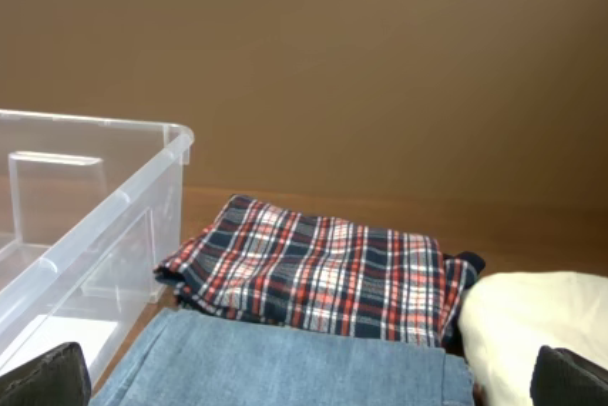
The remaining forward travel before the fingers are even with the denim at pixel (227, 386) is 13.4 centimeters.
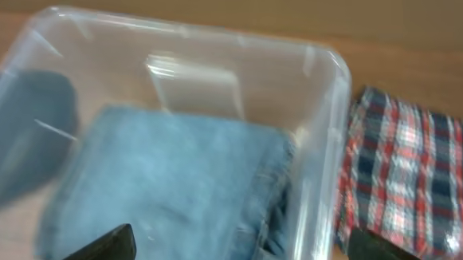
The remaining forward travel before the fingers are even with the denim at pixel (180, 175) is 14.2 centimeters.
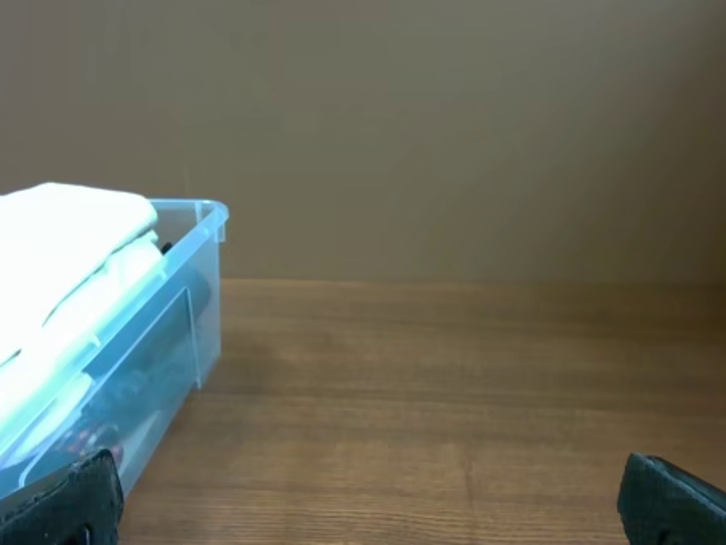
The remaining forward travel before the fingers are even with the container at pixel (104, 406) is 16.1 centimeters.
